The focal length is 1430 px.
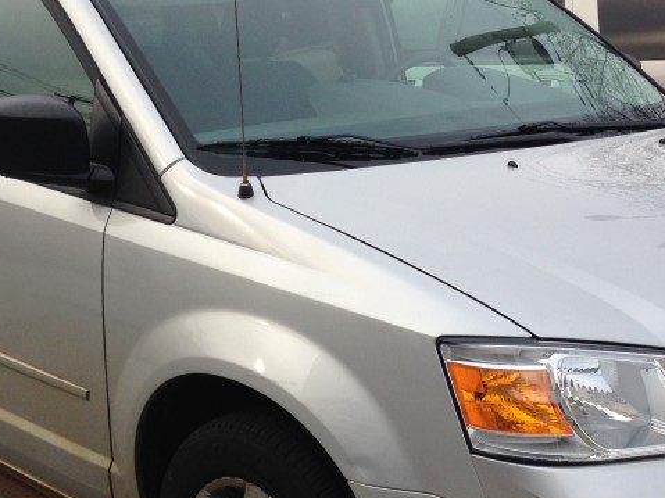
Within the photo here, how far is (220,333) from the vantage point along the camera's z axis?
3.09 m

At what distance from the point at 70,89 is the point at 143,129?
1.25 ft

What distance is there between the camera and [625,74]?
4437mm

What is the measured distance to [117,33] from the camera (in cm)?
359

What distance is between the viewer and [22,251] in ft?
12.1

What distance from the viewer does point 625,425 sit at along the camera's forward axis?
2.64 meters

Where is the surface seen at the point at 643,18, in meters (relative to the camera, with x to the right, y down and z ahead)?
(1.51, -1.12, 7.00)

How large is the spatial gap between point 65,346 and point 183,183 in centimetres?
60

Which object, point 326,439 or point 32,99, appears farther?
point 32,99

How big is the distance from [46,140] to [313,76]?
779 mm

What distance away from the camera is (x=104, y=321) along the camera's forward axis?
3.43 m

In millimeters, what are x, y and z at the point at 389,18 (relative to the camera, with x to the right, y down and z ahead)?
(164, -660, 4144)

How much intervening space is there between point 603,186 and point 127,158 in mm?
1133

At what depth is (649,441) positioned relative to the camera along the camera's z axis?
263 cm

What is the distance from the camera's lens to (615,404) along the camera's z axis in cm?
264

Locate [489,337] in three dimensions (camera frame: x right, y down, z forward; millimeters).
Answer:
(296, 168, 2682)

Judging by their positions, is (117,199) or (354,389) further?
(117,199)

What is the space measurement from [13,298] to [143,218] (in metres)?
0.59

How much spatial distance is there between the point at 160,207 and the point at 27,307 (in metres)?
0.60

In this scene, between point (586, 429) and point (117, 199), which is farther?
point (117, 199)

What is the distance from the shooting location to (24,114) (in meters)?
3.36
